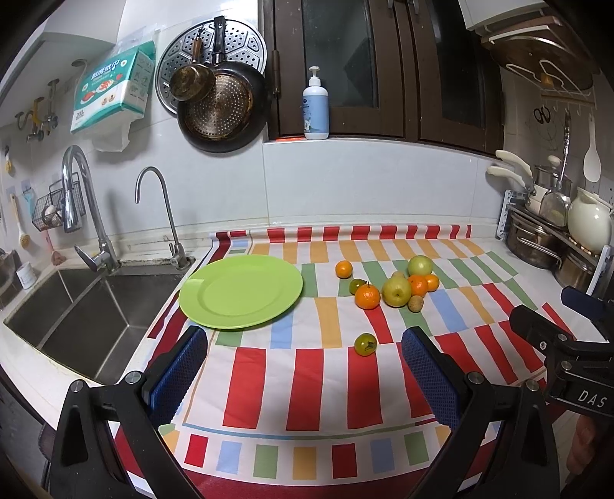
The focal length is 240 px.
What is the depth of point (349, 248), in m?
0.550
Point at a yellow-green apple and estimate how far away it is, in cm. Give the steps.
Location: (396, 291)
Endpoints: (385, 303), (408, 280)
Span in the image = sqrt((408 - 385)**2 + (303 - 280)**2) = 33 px
True span ~ 5.1 cm
Distance from the camera = focal length * true span / span in the image = 240 * 5.1 / 33 = 37.1 cm
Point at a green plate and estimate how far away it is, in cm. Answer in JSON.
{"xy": [215, 311], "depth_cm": 35.9}
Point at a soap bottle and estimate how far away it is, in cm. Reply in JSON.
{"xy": [316, 105], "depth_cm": 45.7}
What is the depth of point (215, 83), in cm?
37.7
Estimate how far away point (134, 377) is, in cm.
6.1
